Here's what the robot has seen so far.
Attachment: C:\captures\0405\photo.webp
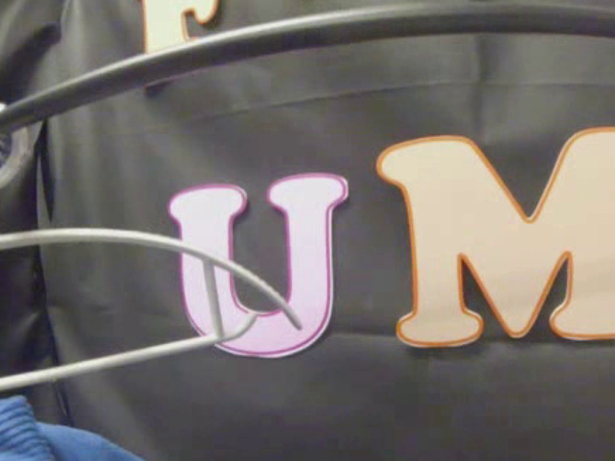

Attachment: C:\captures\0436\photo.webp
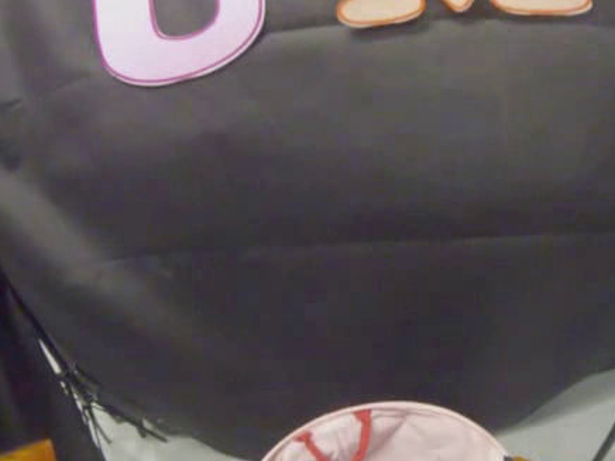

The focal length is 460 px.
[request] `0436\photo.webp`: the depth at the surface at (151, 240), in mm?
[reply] 644 mm.
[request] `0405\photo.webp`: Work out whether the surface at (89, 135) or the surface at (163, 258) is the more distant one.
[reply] The surface at (89, 135).
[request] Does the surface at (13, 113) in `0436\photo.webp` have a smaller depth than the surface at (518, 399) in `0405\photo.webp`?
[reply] No.
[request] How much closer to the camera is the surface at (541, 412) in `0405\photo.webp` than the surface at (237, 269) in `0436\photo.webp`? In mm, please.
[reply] 160 mm.
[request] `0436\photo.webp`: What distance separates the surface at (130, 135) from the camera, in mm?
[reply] 574 mm.
